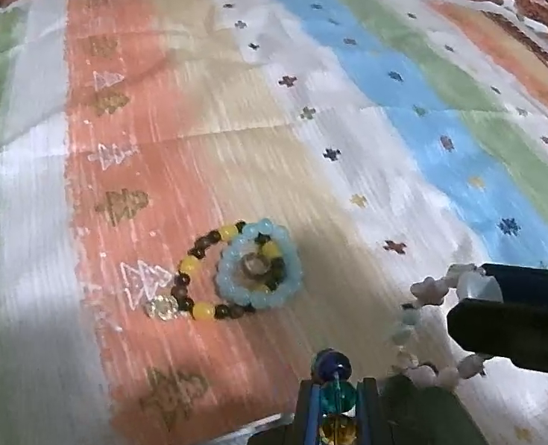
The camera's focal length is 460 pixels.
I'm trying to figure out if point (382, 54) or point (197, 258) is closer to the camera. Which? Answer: Point (197, 258) sits closer.
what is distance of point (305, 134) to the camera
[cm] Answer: 43.4 cm or so.
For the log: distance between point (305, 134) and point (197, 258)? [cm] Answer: 18.1 cm or so.
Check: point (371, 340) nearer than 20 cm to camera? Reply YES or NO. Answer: NO
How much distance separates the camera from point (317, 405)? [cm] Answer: Looks like 10.2 cm.
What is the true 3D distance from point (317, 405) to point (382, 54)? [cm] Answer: About 54.6 cm, straight-line.
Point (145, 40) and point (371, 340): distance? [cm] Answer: Somewhere around 43.9 cm.
